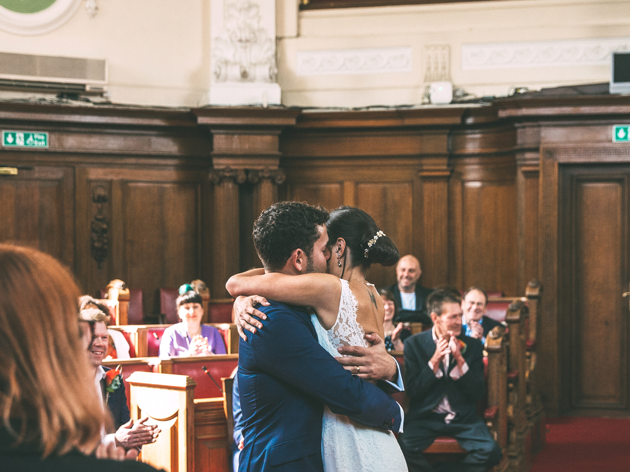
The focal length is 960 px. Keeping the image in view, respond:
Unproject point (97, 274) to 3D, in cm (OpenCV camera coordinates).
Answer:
(-221, 39, 980)

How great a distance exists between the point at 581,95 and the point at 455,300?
3.89 meters

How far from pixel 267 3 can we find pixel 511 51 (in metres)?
2.51

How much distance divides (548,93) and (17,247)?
8311mm

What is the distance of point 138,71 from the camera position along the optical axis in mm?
9981

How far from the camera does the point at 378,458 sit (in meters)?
2.46

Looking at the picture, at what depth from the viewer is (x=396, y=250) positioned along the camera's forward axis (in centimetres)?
274

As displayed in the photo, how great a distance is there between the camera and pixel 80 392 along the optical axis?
3.70 feet

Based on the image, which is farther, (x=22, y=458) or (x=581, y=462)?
(x=581, y=462)

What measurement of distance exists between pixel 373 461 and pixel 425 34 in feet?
25.6

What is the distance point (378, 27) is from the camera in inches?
387

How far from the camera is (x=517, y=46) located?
9.47 m

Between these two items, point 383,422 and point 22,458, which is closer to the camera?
point 22,458

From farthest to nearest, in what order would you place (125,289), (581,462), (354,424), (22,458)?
(125,289) > (581,462) > (354,424) > (22,458)

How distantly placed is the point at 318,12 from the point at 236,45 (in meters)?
0.92

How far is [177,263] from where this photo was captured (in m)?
10.1

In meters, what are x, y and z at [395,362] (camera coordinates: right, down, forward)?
(0.21, 0.33, 2.46)

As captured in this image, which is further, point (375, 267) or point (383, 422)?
point (375, 267)

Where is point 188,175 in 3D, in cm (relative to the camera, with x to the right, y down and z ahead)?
(-132, -63, 1014)

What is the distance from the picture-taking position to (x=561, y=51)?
935cm

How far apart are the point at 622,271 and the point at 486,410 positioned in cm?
349

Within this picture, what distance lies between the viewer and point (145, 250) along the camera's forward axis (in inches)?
393

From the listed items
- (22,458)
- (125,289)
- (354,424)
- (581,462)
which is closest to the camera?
(22,458)
